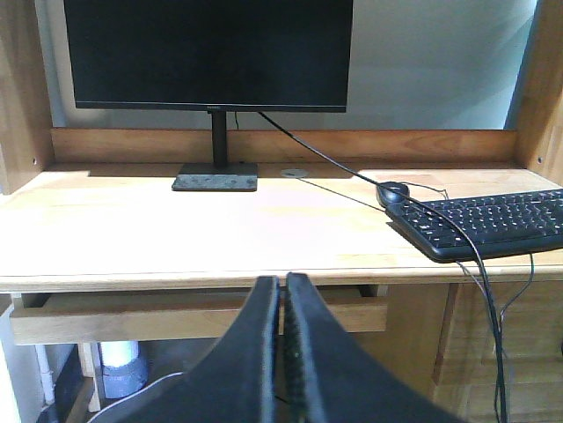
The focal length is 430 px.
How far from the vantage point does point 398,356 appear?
755 mm

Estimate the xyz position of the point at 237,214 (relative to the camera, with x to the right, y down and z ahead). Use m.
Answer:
(-0.085, 0.032, 0.784)

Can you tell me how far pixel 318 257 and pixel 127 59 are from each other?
53.2cm

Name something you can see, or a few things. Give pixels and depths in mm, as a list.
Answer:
- keyboard (493,220): 723 mm
- monitor (211,52): 845 mm
- mouse (392,193): 839 mm

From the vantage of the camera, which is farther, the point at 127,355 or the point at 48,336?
the point at 127,355

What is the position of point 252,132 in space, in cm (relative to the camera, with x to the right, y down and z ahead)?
(-7.7, -15.5, 105.3)

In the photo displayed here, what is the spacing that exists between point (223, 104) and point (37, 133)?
0.422 m

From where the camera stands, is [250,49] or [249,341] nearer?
[249,341]

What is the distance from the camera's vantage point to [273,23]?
834 mm

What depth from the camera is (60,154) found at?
1031 mm

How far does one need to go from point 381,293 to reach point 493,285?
0.164 metres

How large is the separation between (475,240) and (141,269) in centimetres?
49.0

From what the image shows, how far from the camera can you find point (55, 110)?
3.364ft

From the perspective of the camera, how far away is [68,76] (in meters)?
1.004

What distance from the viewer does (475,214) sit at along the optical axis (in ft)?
2.431

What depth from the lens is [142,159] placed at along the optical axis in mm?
1049

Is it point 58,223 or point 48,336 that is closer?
point 48,336

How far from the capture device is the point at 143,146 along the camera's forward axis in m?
1.038
